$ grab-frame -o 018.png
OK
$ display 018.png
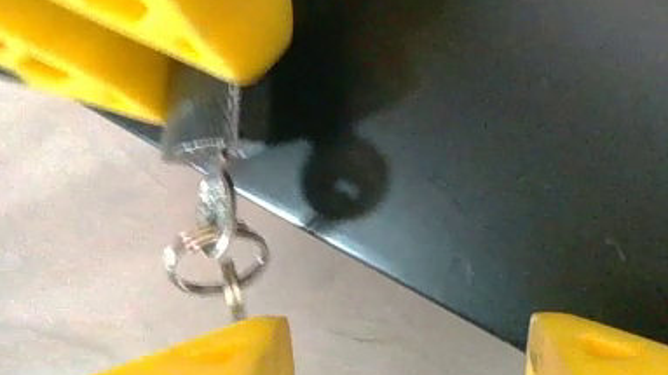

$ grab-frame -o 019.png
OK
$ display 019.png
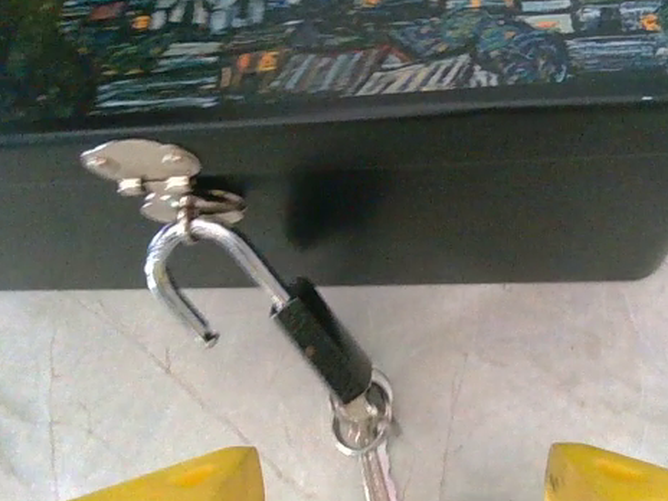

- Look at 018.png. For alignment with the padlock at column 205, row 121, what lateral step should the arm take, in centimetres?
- My estimate is 3.9 centimetres left.
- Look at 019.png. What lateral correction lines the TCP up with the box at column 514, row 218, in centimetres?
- Around 2.7 centimetres right.
